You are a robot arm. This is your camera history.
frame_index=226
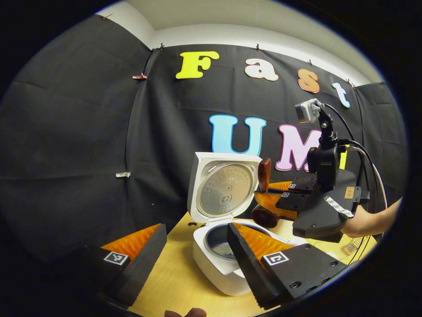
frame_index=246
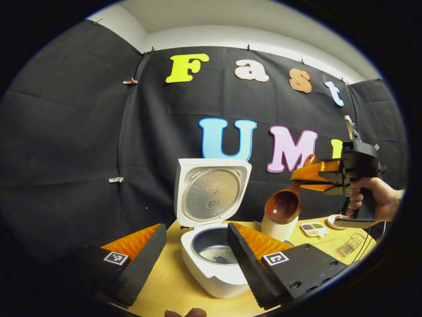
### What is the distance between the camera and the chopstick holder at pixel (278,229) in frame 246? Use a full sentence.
From where the picture was taken, the chopstick holder at pixel (278,229) in frame 246 is about 466 millimeters away.

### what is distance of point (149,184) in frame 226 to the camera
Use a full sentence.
Point (149,184) in frame 226 has a depth from the camera of 806 millimeters.

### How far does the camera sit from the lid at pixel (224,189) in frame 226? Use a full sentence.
The distance from the camera to the lid at pixel (224,189) in frame 226 is 404 millimeters.

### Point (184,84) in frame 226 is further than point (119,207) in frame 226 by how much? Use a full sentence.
The camera's distance to point (184,84) in frame 226 is greater than its distance to point (119,207) in frame 226 by 104 millimeters.

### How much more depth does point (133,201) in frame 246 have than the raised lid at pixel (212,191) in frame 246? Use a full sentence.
Compared with the raised lid at pixel (212,191) in frame 246, point (133,201) in frame 246 is farther from the lens by 377 millimeters.

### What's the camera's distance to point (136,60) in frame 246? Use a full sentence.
The depth of point (136,60) in frame 246 is 708 millimeters.

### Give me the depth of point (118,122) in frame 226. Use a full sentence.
The estimated depth of point (118,122) in frame 226 from the camera is 649 millimeters.

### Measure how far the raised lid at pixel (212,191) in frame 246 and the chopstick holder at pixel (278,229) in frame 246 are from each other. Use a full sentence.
In the real scene, the raised lid at pixel (212,191) in frame 246 and the chopstick holder at pixel (278,229) in frame 246 are separated by 363 millimeters, point to point.

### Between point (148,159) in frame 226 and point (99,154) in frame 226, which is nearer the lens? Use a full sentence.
Weighing point (99,154) in frame 226 against point (148,159) in frame 226 for camera distance, the nearer is point (99,154) in frame 226.

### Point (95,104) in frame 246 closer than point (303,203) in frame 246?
Yep

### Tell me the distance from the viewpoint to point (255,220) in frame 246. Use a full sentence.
The distance between the camera and point (255,220) in frame 246 comes out to 790 millimeters.

